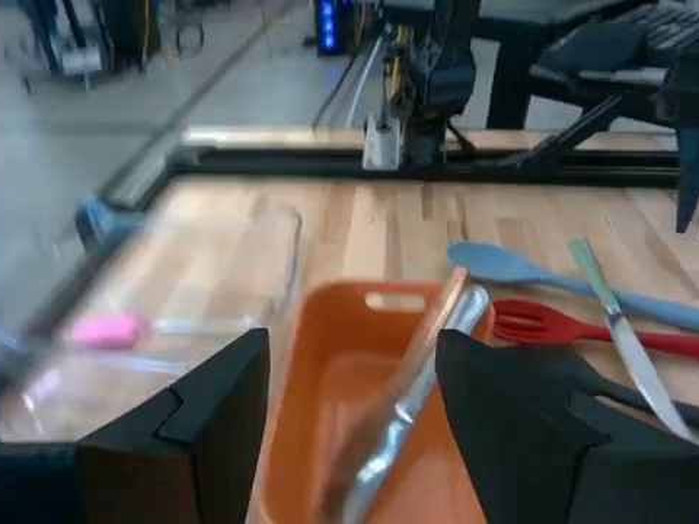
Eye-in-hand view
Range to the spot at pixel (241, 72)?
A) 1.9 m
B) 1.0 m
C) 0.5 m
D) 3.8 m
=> D
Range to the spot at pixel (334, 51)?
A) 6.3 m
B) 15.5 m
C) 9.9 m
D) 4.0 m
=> D
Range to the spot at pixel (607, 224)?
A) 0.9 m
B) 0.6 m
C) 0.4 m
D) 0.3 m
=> B
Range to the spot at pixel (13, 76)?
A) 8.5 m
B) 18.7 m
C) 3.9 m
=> C
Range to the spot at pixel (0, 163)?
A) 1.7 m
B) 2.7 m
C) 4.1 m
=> B
